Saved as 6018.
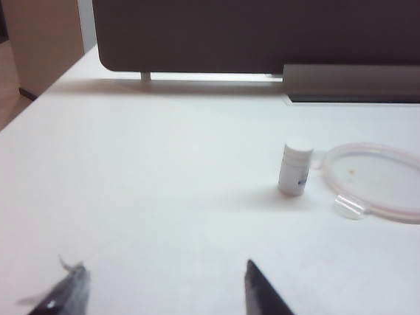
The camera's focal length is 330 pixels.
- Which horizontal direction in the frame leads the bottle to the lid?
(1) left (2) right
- 2
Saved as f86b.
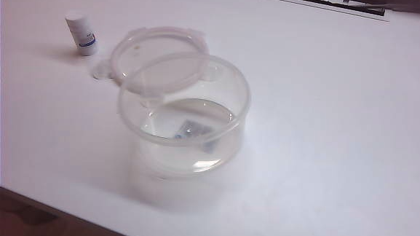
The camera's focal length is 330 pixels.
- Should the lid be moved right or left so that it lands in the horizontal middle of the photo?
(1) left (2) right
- 2
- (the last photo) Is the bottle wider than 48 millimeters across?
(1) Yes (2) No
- 2
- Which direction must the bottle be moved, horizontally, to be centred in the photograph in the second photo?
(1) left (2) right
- 2
